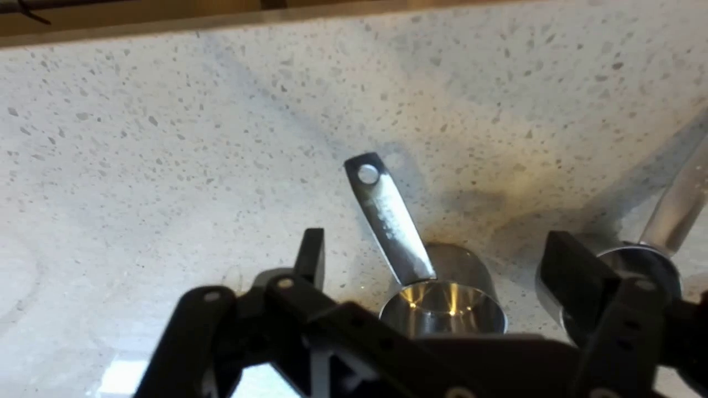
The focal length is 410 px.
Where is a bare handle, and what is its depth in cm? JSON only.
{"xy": [372, 183], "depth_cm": 18.1}
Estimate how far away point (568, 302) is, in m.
0.141
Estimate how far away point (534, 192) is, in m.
0.190
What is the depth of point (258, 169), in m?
0.206
